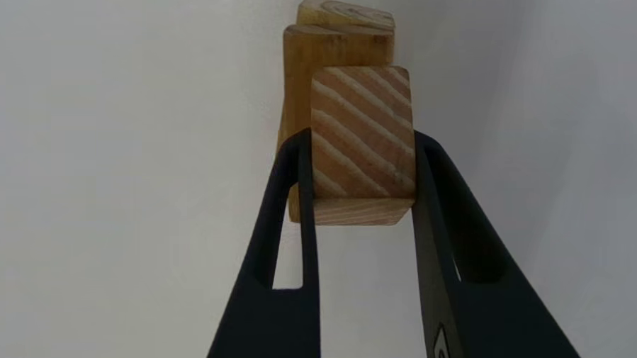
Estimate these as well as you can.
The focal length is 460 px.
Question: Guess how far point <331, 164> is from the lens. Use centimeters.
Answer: 11 centimeters.

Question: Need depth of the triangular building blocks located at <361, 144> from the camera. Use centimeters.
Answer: 11 centimeters.

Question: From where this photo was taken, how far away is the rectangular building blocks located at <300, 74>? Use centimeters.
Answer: 12 centimeters.

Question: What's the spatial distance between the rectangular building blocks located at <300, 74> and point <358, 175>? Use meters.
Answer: 0.03 meters.

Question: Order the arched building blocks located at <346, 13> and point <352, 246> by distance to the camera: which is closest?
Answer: The arched building blocks located at <346, 13>.

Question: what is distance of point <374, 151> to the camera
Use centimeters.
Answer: 11 centimeters.

